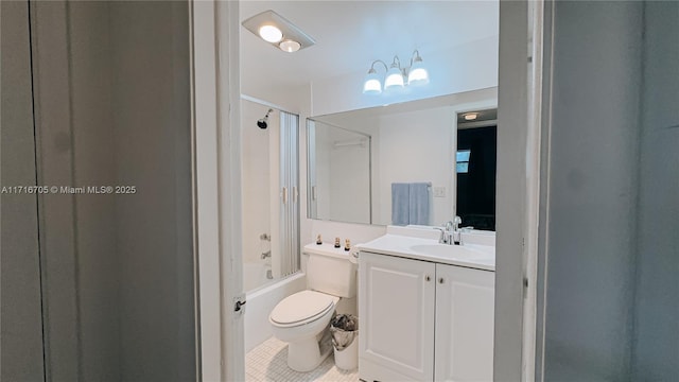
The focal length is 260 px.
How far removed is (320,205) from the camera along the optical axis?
2434 mm

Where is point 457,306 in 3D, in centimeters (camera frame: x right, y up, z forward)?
(62, -60, 137)

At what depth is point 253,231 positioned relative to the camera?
2525 mm

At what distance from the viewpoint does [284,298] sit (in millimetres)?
2152

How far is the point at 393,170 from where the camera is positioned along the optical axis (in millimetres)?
2059

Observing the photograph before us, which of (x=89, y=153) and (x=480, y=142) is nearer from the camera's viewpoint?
(x=89, y=153)

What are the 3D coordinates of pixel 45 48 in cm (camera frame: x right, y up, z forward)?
(-67, 32, 59)

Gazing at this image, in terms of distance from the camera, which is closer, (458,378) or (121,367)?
(121,367)

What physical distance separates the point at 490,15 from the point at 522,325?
156 cm

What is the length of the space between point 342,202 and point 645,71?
2.03 metres

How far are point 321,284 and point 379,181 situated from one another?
95 centimetres

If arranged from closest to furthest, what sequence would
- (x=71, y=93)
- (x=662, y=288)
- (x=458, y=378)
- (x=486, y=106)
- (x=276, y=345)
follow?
(x=662, y=288) → (x=71, y=93) → (x=458, y=378) → (x=486, y=106) → (x=276, y=345)

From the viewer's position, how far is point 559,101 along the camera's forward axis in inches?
15.2

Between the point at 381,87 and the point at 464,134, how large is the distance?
70 cm

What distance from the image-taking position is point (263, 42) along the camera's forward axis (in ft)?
5.38

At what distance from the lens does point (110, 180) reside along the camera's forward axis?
715 mm

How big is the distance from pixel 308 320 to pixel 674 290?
1656mm

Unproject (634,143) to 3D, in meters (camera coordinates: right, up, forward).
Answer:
(0.39, 0.06, 0.35)

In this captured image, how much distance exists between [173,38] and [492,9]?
146 centimetres

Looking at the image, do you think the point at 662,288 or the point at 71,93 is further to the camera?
the point at 71,93

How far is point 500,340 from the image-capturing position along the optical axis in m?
0.47

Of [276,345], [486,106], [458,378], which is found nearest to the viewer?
[458,378]

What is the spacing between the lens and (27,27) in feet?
1.87
